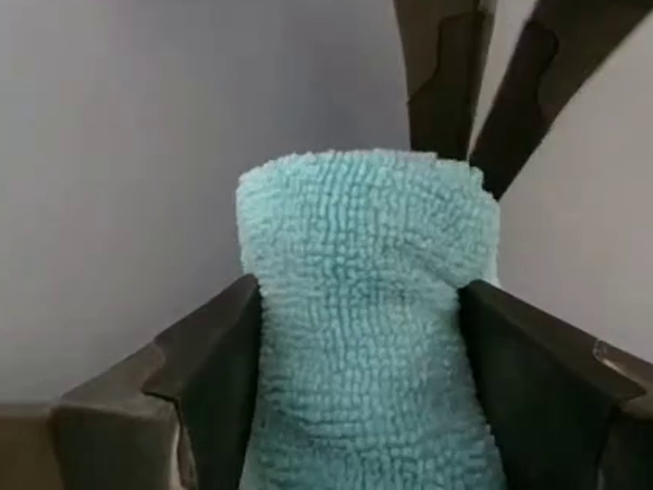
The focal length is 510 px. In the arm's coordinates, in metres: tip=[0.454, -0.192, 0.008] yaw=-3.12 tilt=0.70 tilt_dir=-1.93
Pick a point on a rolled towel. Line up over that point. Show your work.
Rolled towel: pixel (366, 304)
Spot straight below the gripper: (358, 302)
Offset right in the image: about -0.006 m
Offset up in the image: about -0.003 m
Image right, in the arm's axes = (cos(yaw), sin(yaw)) = (cos(-3.12), sin(-3.12)) = (-1.000, -0.022)
Image up, in the arm's axes = (-sin(yaw), cos(yaw)) = (0.022, -1.000)
Move = offset right * image right + offset up * image up = -0.006 * (-1.000, -0.022) + (-0.003) * (0.022, -1.000) = (0.006, 0.003) m
New position = tip + move = (0.454, -0.192) + (0.006, 0.003) = (0.460, -0.189) m
Length of the move = sqrt(0.006^2 + 0.003^2) = 0.007 m
Lined up already (within 0.02 m)? 0.007 < 0.02, so yes
